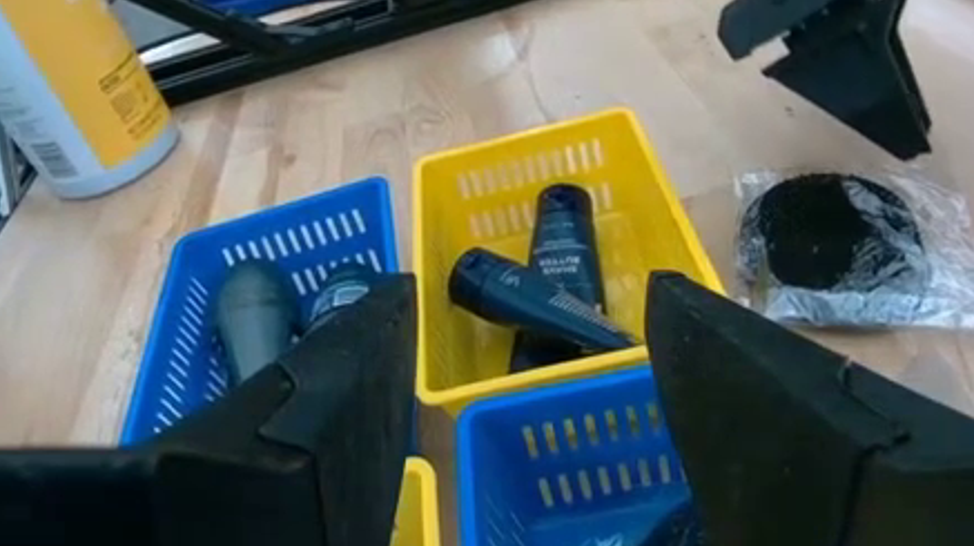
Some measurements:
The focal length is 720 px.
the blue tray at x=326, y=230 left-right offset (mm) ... left 80
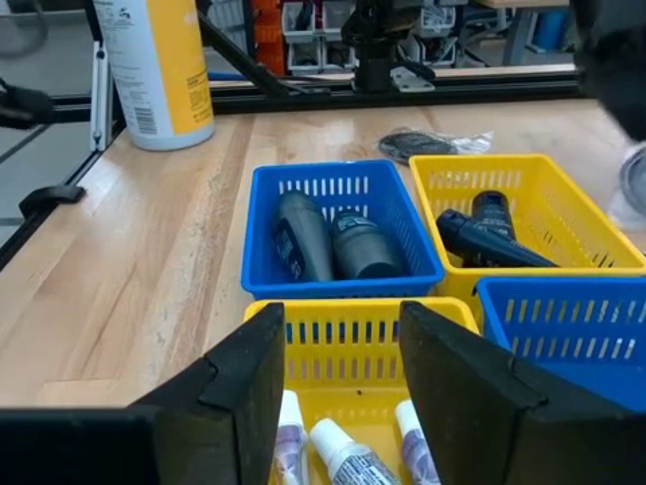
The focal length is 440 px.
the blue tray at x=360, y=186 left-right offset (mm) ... right 40
